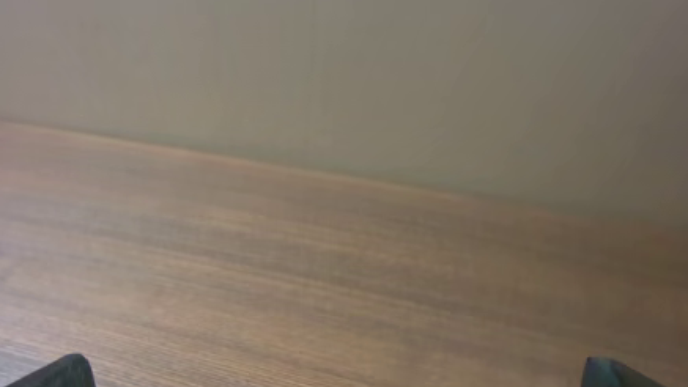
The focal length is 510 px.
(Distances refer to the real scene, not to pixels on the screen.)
Prompt: For the log: distance between point [682, 376] and point [238, 81]? Round it.
Response: approximately 0.55 metres

Prompt: What's the depth of point [619, 272] in this frame? Round it.
Response: approximately 0.48 metres

Prompt: How far away from the viewer does point [70, 11] sit? Round it.
Response: approximately 0.67 metres

Prompt: Estimate how far from the lens point [10, 143] is. Round it.
Response: approximately 0.68 metres

Prompt: Judging from the image, how far is point [619, 272] from point [36, 120]? Round it.
Response: approximately 0.79 metres

